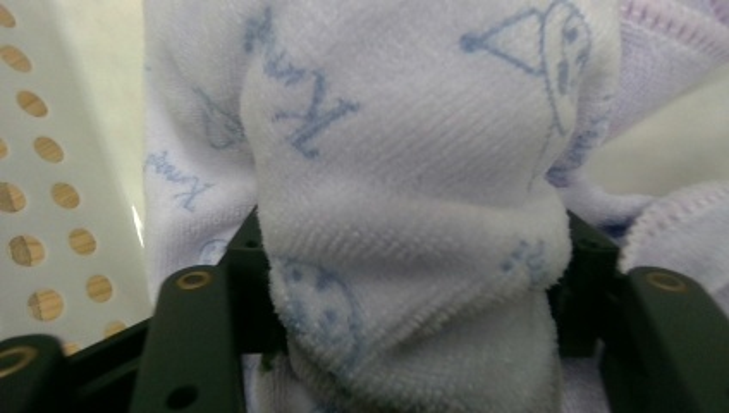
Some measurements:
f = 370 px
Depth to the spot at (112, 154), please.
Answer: Its depth is about 132 millimeters.
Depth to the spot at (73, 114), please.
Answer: Its depth is about 126 millimeters.
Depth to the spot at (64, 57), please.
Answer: Its depth is about 130 millimeters.
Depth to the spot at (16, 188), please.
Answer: Its depth is about 101 millimeters.
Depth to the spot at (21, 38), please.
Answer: Its depth is about 118 millimeters.
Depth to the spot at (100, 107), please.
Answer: Its depth is about 133 millimeters.
